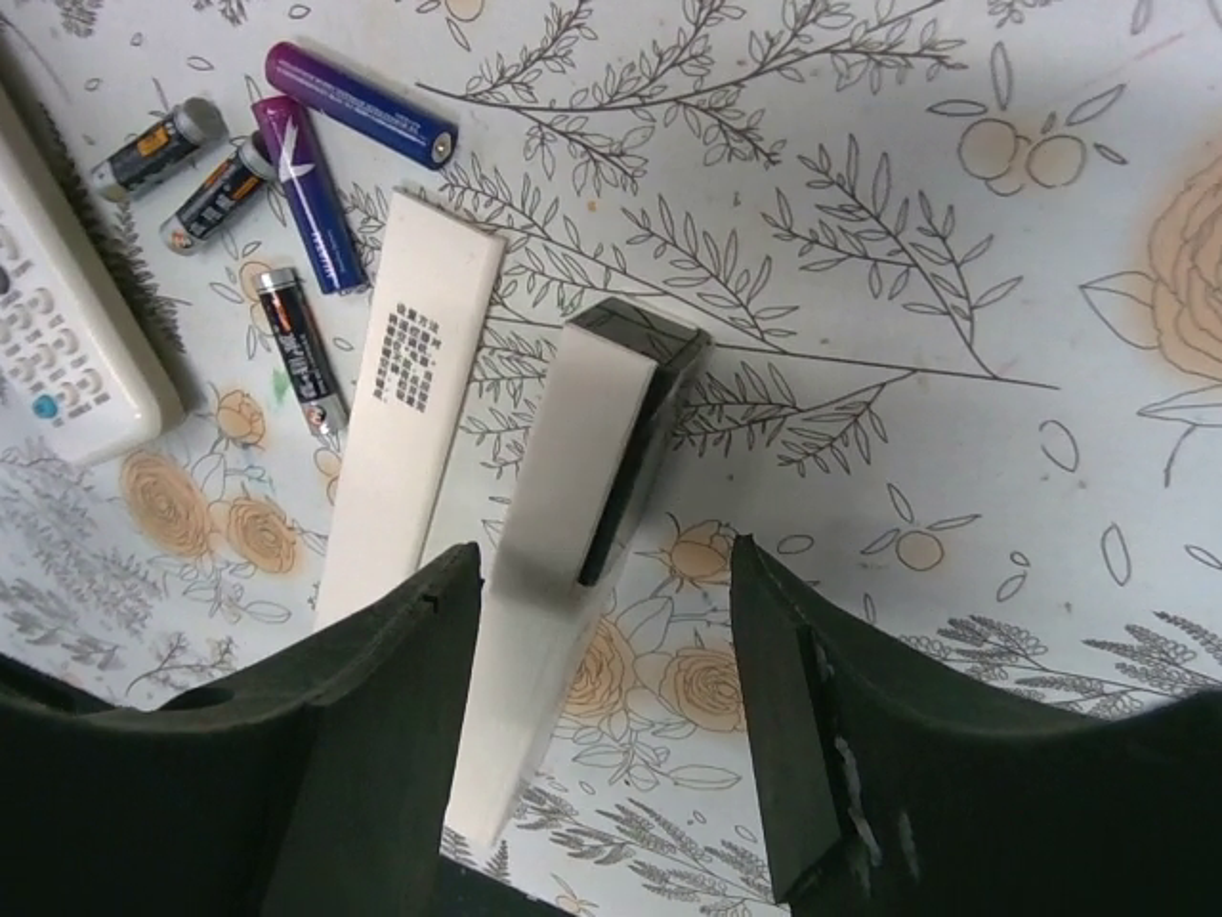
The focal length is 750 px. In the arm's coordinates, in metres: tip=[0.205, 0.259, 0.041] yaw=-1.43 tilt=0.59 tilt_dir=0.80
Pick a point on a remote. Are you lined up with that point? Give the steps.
Remote: at (79, 358)
Going straight down, the gripper lands at: (608, 558)
Error right in the picture ≈ -0.154 m
Error up in the picture ≈ 0.024 m
Picture right, in the arm's axes = (cos(yaw), sin(yaw)) = (cos(-1.43), sin(-1.43)) = (0.140, -0.990)
Picture up, in the arm's axes = (-sin(yaw), cos(yaw)) = (0.990, 0.140)
Move = error right × picture right + error up × picture up = -0.154 × (0.140, -0.990) + 0.024 × (0.990, 0.140) = (0.002, 0.156) m
New position = tip + move = (0.205, 0.259) + (0.002, 0.156) = (0.207, 0.415) m
Distance to move = √(0.002² + 0.156²) = 0.156 m
Lined up (within 0.02 m)? 0.156 ≥ 0.02, so no
